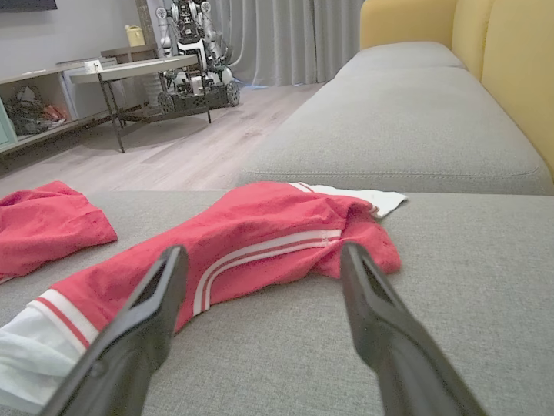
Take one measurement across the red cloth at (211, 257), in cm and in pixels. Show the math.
True size ≈ 27.3 cm
Edge pixels: (32, 305), (371, 215)
Apparent size = √((371 − 32)² + (305 − 215)²) = 351 px
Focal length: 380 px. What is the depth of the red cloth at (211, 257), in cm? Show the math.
Depth = focal length × true size ÷ apparent size = 380 × 27.3 ÷ 351 = 29.6 cm
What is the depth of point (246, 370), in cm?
24.6
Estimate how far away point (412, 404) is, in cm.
6.4
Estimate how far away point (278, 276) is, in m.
0.303
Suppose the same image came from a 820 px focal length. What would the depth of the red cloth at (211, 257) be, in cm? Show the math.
Depth = focal length × true size ÷ apparent size = 820 × 27.3 ÷ 351 = 63.8 cm
